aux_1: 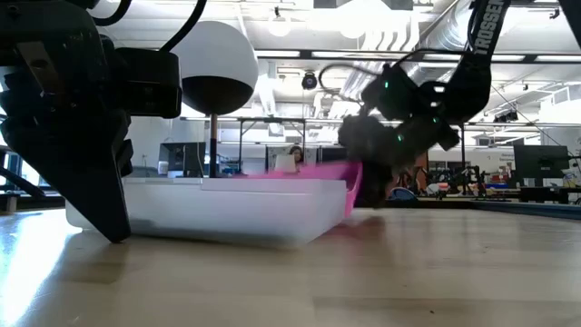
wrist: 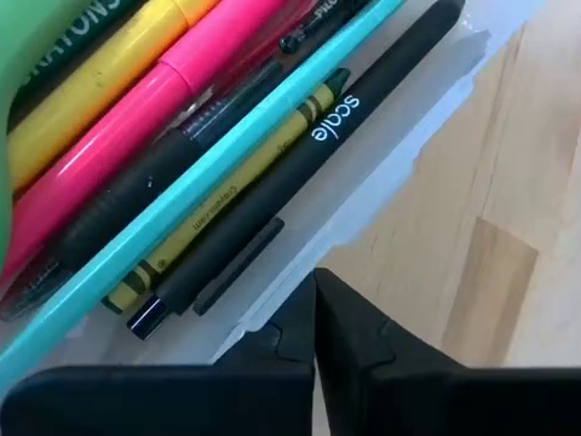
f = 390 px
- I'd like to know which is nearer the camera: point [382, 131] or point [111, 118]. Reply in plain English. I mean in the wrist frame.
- Looks like point [111, 118].
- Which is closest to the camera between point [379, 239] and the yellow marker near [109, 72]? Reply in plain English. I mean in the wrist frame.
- The yellow marker near [109, 72], I think.
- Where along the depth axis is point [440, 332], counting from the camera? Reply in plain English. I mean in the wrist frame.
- Roughly 135 mm from the viewpoint.
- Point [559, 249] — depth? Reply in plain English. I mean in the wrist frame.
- The depth is 161 mm.
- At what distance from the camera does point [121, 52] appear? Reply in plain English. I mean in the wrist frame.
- The camera is 87 mm from point [121, 52].
